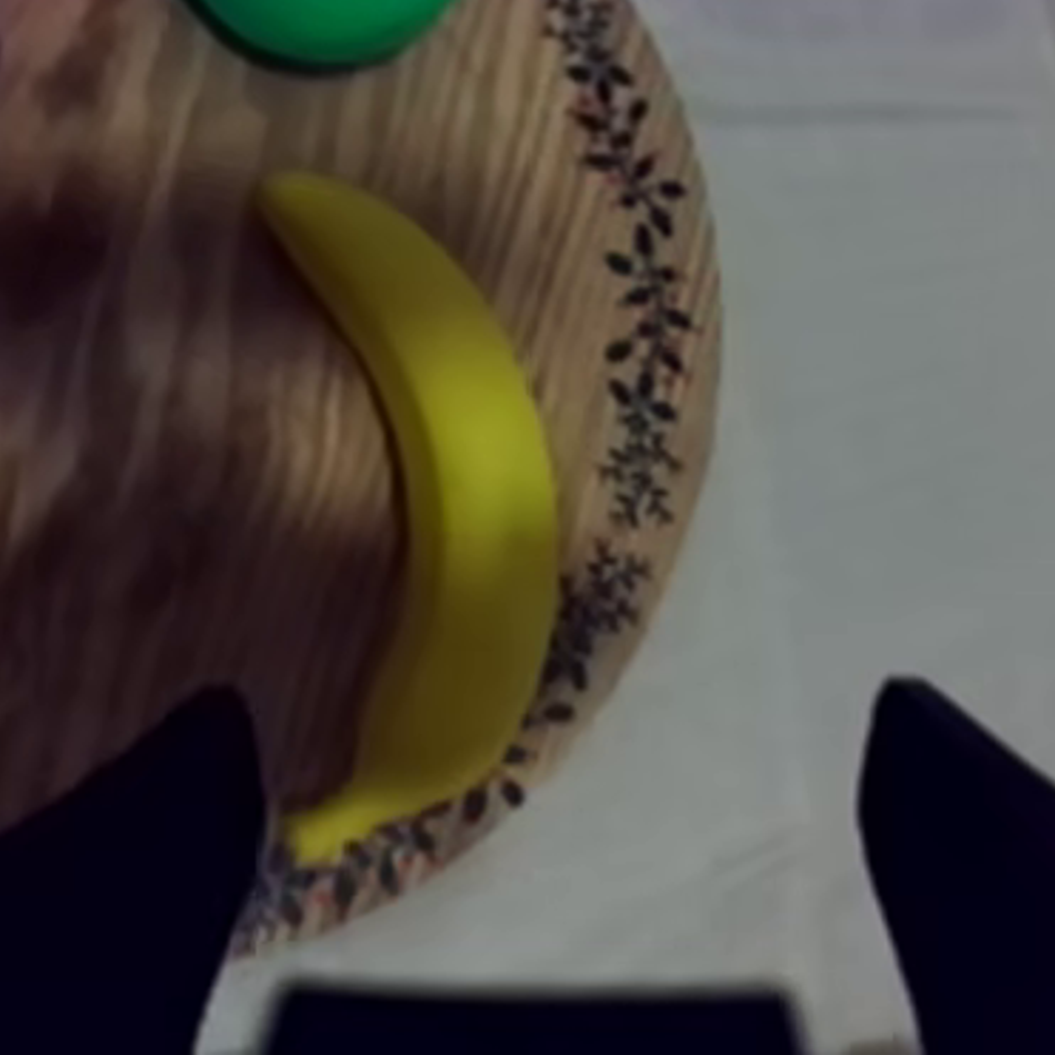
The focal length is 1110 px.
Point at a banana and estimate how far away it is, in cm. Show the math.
Location: (459, 675)
Edge pixels: (402, 215), (426, 806)
Apparent span = sqrt((426 - 402)^2 + (806 - 215)^2) = 591 px
Real span ≈ 12.3 cm
Distance = focal length * real span / apparent span = 1110 * 12.3 / 591 = 23.1 cm
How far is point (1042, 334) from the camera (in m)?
0.359
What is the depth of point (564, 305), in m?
0.262
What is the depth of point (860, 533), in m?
0.320
